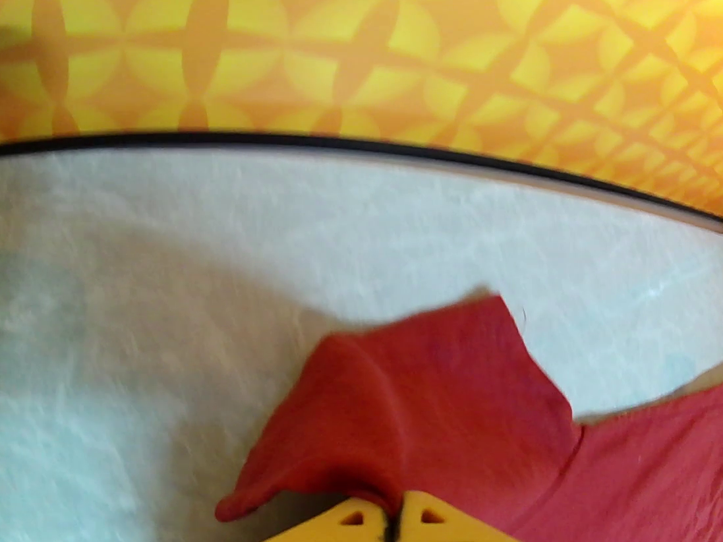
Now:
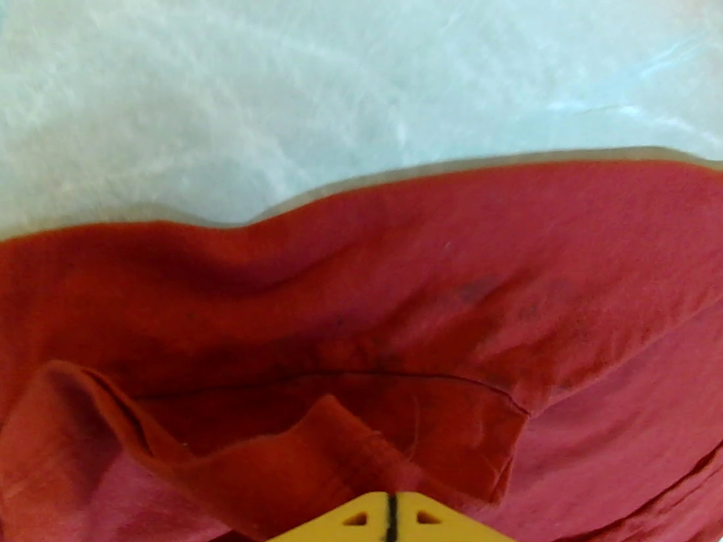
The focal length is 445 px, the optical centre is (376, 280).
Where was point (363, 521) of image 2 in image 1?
on the gripper
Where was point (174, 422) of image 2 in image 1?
out of view
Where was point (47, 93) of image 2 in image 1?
out of view
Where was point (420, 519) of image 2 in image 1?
on the gripper
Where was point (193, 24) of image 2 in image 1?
hidden
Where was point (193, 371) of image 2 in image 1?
out of view
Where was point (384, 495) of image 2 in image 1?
on the gripper
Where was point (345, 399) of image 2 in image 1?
out of view
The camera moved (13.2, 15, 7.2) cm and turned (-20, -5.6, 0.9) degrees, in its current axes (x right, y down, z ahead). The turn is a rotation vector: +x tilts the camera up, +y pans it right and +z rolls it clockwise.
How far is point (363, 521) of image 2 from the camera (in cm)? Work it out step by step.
Same point in image 1: it moves with the camera, so can't triangulate
Depth by eye ≈ 7.7 cm
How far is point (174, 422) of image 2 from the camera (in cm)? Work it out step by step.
Same point in image 1: out of view, so can't triangulate
Depth by eye ≈ 12.6 cm
